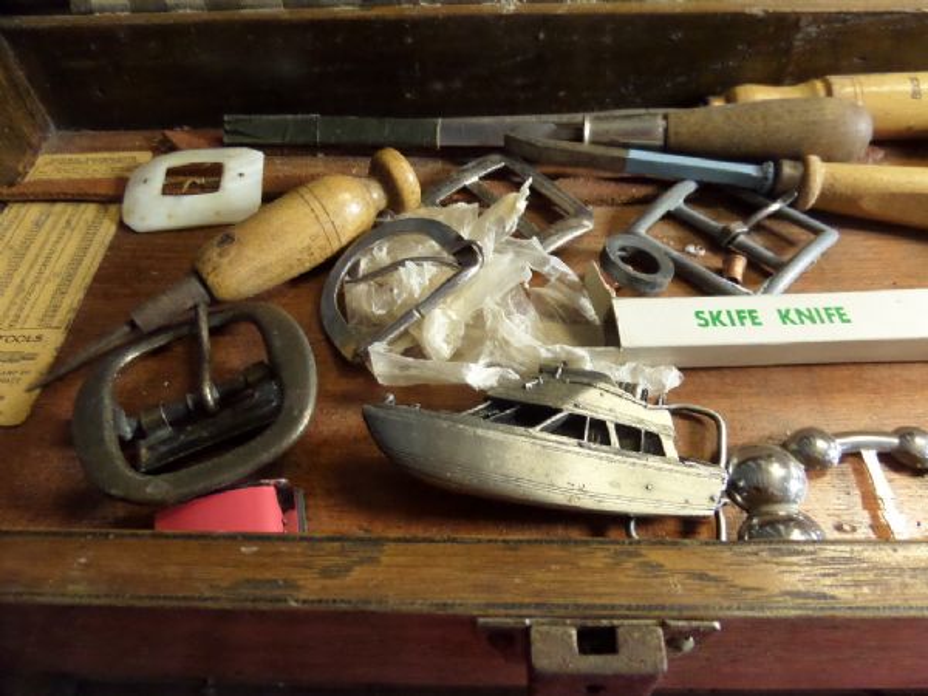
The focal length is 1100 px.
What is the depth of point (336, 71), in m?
0.385
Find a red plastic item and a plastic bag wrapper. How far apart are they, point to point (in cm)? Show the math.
Red plastic item: at (237, 512), depth ~ 27.9 cm
Plastic bag wrapper: at (484, 310), depth ~ 33.0 cm
Offset across the image ~ 8.3 cm
Depth offset = 33.0 - 27.9 = 5.1 cm
Distance = sqrt(offset across the image**2 + depth offset**2) = sqrt(8.3**2 + 5.1**2) = 9.7 cm
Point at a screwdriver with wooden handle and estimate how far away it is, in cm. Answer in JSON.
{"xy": [594, 127], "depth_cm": 37.5}
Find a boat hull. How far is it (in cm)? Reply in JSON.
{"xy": [540, 466], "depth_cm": 27.9}
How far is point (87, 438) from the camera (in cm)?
29.2
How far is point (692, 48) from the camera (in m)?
0.382
